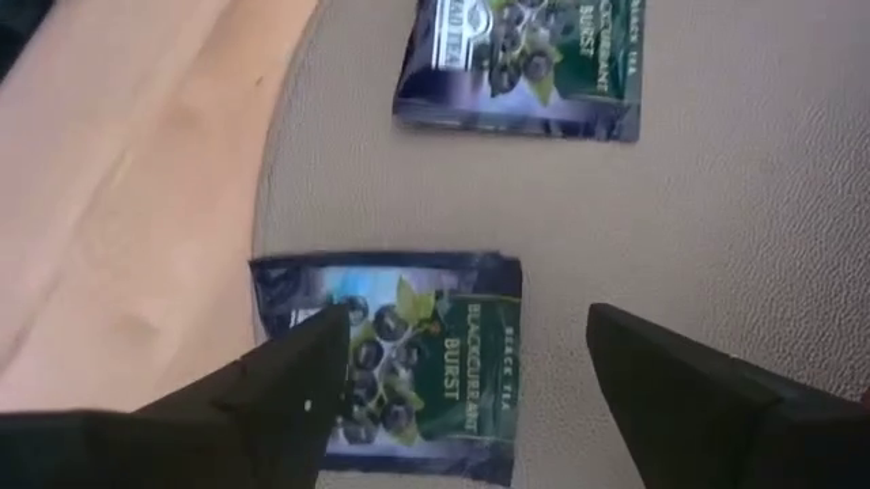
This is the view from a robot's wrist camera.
if the hand moves 0.02 metres straight ahead, does it still fall short of the dark blue tea packet at 408,367 No
Could you tell me the side and height adjustment to line the gripper up with the dark blue tea packet at 408,367? Left: 0.017 metres / down: 0.019 metres
